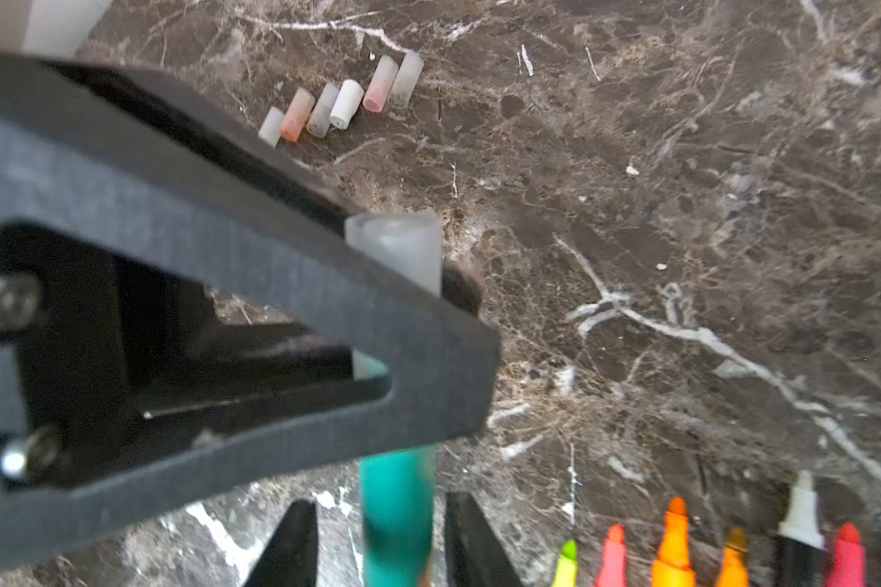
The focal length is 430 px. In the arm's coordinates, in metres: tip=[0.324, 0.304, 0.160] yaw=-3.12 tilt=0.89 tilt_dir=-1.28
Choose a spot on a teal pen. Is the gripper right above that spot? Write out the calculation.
Teal pen: pixel (396, 556)
Going straight down, the gripper lands at: (383, 519)
Error right in the image ≈ 0.007 m
Error up in the image ≈ -0.004 m
Image right, in the arm's axes = (cos(yaw), sin(yaw)) = (cos(-3.12), sin(-3.12)) = (-1.000, -0.022)
Image up, in the arm's axes = (-sin(yaw), cos(yaw)) = (0.022, -1.000)
Move = error right * image right + error up * image up = 0.007 * (-1.000, -0.022) + (-0.004) * (0.022, -1.000) = (-0.007, 0.004) m
Target = tip + move = (0.324, 0.304) + (-0.007, 0.004) = (0.317, 0.308) m
Distance to move = sqrt((-0.007)^2 + 0.004^2) = 0.008 m
Lined up (within 0.02 m)? 0.008 < 0.02, so yes
